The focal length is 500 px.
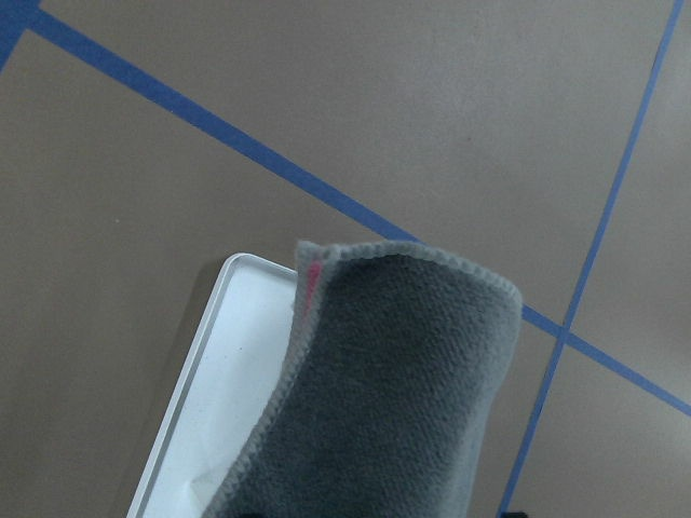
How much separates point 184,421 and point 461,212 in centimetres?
21.1

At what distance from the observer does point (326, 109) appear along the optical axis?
0.276 meters

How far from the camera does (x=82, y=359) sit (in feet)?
0.741

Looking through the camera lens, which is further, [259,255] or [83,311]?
[259,255]

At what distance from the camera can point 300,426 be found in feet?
0.516

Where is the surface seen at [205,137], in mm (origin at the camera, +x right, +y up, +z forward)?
(-68, 60, 244)

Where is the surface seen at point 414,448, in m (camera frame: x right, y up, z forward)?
(0.020, -0.055, 0.148)

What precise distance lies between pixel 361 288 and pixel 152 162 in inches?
5.23

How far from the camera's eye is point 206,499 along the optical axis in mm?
259

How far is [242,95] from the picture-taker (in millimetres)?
252

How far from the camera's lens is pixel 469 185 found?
1.101 ft

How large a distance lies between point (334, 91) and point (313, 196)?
0.196 ft

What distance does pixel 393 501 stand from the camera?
5.78 inches

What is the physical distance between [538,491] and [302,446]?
32.8cm

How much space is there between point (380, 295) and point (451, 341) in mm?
25

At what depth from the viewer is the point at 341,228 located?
0.945ft

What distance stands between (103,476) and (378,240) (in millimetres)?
188

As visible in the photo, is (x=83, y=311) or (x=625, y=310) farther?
(x=625, y=310)

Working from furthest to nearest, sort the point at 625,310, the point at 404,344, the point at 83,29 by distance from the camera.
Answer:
the point at 625,310, the point at 83,29, the point at 404,344

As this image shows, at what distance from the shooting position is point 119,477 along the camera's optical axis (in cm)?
23.8

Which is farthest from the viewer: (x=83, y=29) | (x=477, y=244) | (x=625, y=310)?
(x=625, y=310)

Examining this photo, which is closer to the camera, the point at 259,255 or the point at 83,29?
the point at 83,29

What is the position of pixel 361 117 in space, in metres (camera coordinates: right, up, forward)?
(0.009, 0.083, 0.288)
